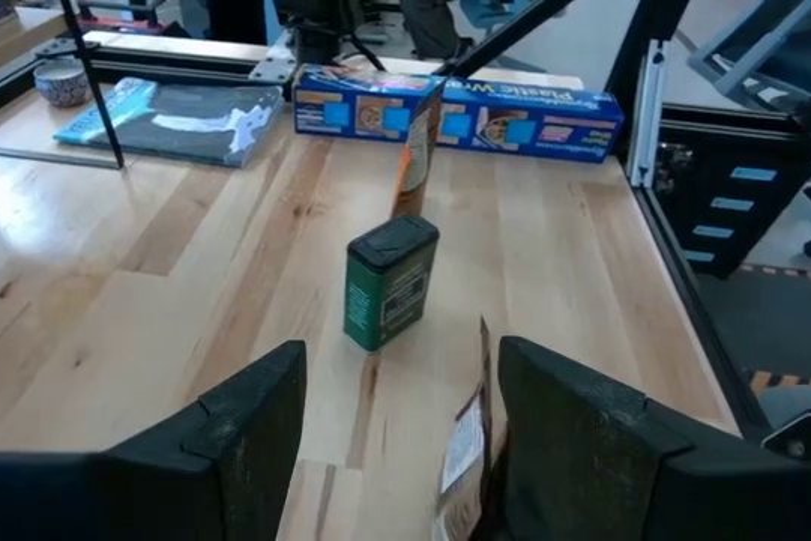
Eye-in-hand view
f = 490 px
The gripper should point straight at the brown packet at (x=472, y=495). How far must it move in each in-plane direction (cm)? Move the gripper 3.3 cm to the right and 8.1 cm down.
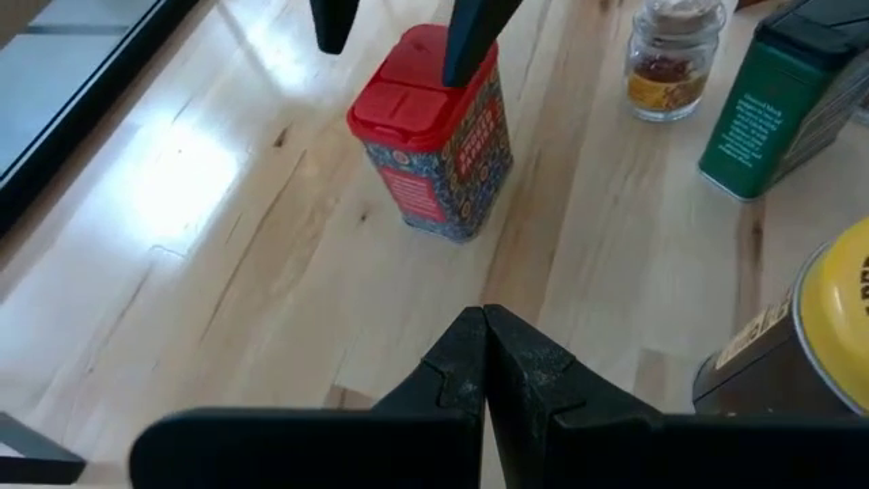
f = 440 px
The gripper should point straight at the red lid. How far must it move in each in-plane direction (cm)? Move the gripper 2.3 cm to the left and 4.6 cm up.
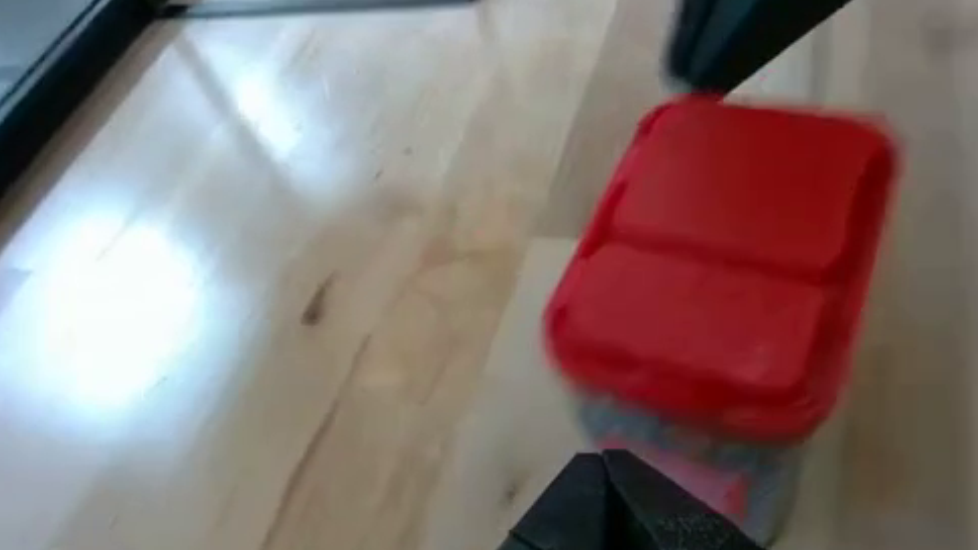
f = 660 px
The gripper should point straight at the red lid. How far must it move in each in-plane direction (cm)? Move the gripper 1.8 cm to the right and 3.1 cm up.
